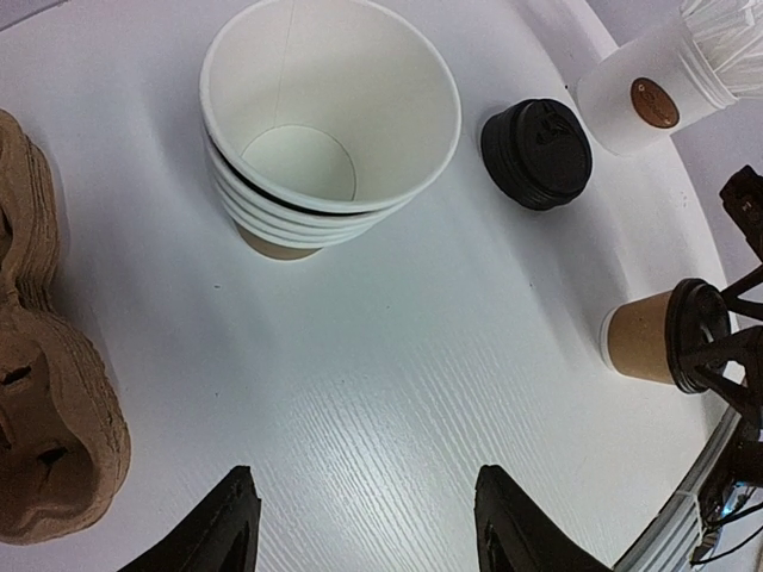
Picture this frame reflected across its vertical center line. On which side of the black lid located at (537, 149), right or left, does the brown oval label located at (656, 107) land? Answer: left
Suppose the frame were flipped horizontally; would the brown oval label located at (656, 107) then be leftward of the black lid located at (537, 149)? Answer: yes
